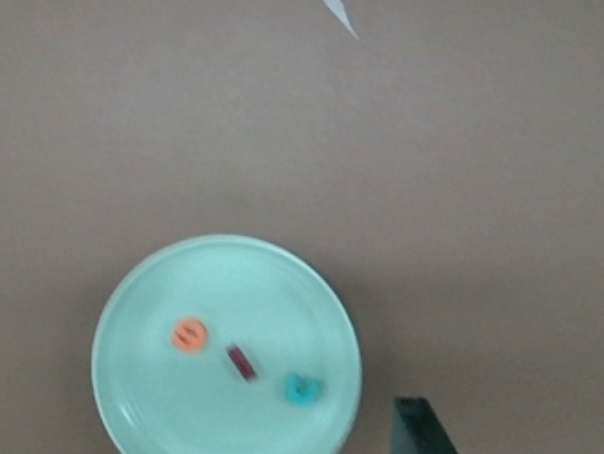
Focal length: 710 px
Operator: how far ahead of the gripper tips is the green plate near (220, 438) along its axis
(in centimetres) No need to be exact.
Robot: approximately 36 cm
